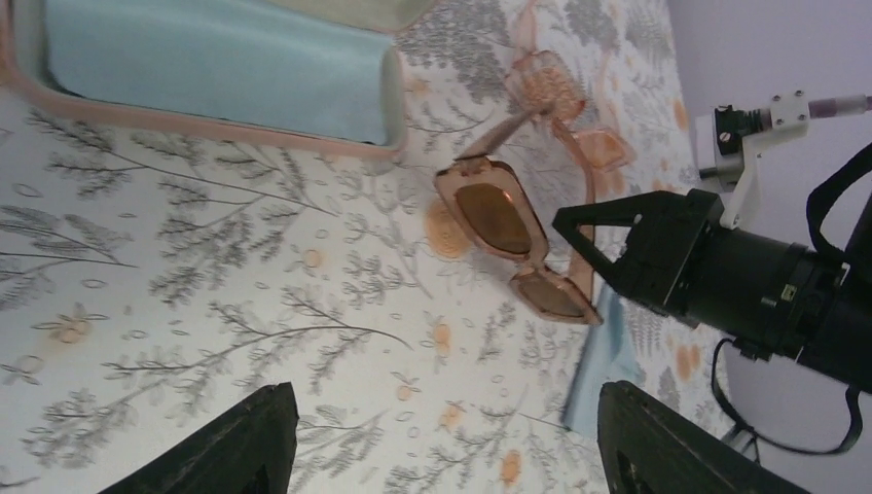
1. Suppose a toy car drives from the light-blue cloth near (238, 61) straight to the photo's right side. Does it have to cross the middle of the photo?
Yes
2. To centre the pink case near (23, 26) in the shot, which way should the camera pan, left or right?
Left
